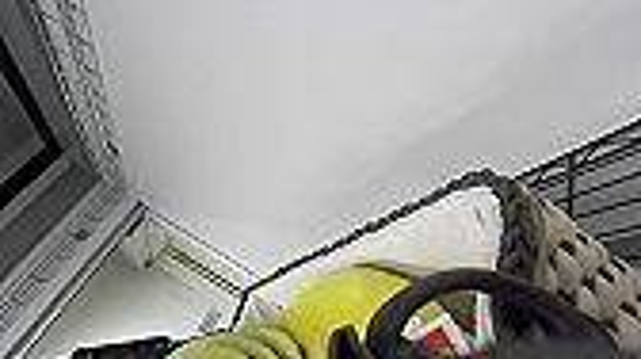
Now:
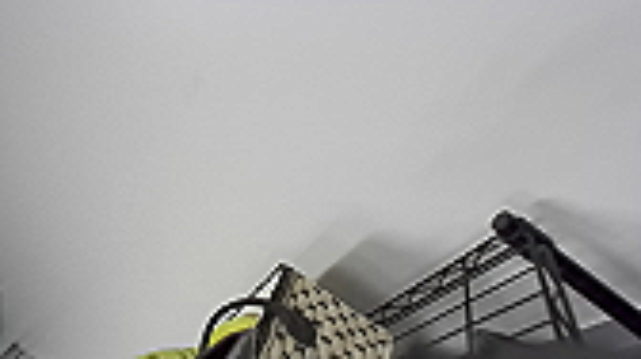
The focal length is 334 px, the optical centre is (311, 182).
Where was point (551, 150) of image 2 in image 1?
out of view
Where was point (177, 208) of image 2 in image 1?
[298, 16]
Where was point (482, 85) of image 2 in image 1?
out of view
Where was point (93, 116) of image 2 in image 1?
out of view
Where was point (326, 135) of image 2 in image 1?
out of view
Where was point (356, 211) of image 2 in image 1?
out of view
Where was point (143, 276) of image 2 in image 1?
[251, 129]
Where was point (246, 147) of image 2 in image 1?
out of view
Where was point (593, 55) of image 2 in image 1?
out of view
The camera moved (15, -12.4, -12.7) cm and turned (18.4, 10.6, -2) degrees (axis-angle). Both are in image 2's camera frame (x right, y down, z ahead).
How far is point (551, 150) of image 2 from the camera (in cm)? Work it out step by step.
Match in image 1: out of view, so can't triangulate
Depth by eye ≈ 36.1 cm
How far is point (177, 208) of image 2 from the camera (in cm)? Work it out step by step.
Match in image 1: (298, 16)
Lens distortion: small
With the camera's turn undone = (298, 16) rotated by (-18.4, -10.6, 2) degrees = (242, 132)
Disparity in y = 132 − 208 = -76 px
Pixels from centre = 132 − 182 = -50 px
Depth = (focal length × move down − pixels from centre × move ahead) ÷ disparity = (334 × (-12.4) − (-50) × (-12.7)) ÷ (-76) = (-4141.6 − 635) ÷ (-76) = -4776.6 ÷ (-76) = 62.9 cm
